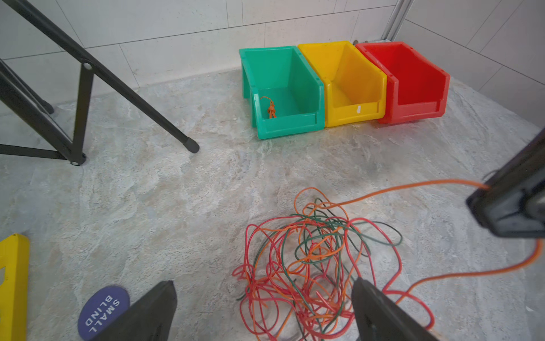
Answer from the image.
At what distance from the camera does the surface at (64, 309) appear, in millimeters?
The depth is 201 mm.
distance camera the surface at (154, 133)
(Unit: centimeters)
About 34.7 cm.
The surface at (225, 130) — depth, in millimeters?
It's 357 mm away.
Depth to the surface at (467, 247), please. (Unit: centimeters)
25.4 cm.
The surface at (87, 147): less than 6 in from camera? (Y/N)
N
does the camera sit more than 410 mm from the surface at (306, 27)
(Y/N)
Y
